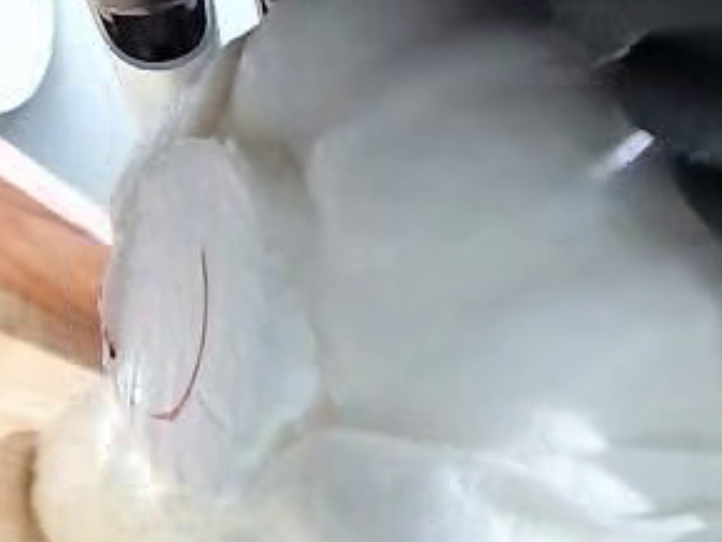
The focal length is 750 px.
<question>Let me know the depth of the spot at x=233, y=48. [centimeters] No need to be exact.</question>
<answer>9 centimeters.</answer>
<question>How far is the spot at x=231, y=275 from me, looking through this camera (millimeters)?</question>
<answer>89 millimeters.</answer>
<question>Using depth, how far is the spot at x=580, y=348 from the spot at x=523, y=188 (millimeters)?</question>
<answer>16 millimeters.</answer>
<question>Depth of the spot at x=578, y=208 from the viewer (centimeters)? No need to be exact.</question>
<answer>7 centimeters.</answer>
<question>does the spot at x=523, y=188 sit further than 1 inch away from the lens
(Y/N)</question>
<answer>Y.</answer>
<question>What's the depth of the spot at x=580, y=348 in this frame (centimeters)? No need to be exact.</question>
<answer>7 centimeters.</answer>
